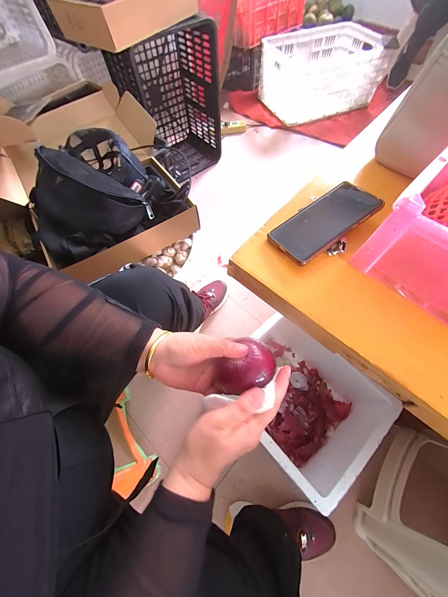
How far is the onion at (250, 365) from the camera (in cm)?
28.2
